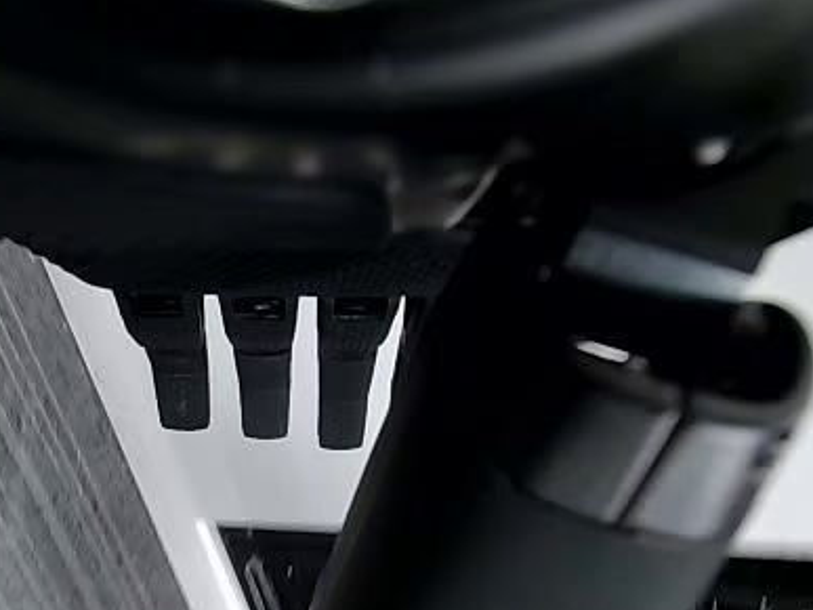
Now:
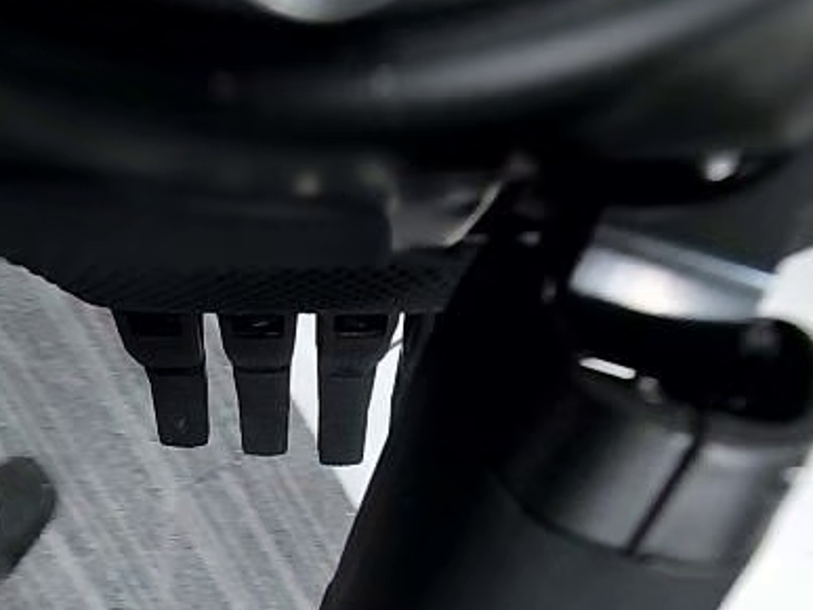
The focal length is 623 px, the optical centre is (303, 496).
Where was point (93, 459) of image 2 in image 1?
out of view
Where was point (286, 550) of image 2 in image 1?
out of view
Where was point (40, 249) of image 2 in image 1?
on the gripper
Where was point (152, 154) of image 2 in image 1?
on the gripper
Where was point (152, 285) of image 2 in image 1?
on the gripper
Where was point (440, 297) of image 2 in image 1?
on the gripper
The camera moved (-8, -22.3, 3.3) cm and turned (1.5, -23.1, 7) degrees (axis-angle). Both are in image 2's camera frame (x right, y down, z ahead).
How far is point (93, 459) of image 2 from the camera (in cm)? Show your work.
Match in image 1: out of view, so can't triangulate
Depth by eye ≈ 58.0 cm
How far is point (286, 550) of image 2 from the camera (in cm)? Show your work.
Match in image 1: out of view, so can't triangulate
Depth by eye ≈ 62.8 cm
